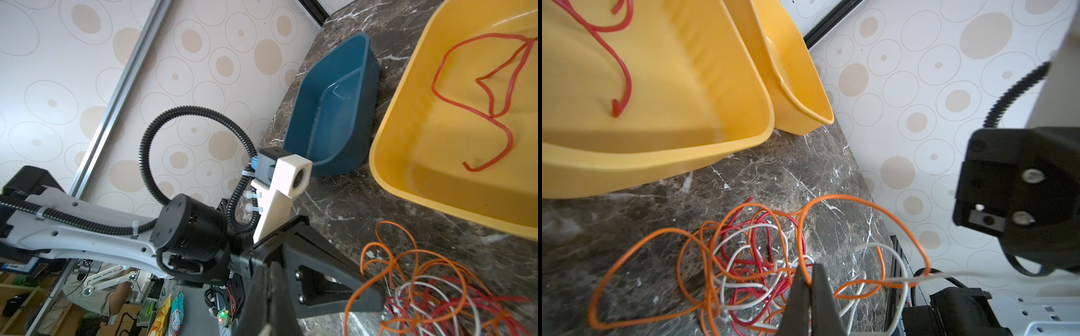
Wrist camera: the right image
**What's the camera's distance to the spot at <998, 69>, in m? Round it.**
Roughly 0.49 m from the viewpoint.

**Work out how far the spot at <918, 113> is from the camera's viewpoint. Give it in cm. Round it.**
Estimated at 58 cm.

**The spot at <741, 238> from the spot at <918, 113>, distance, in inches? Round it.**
~24 in

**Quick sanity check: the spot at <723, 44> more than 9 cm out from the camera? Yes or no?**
yes

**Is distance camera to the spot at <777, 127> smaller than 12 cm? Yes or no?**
no

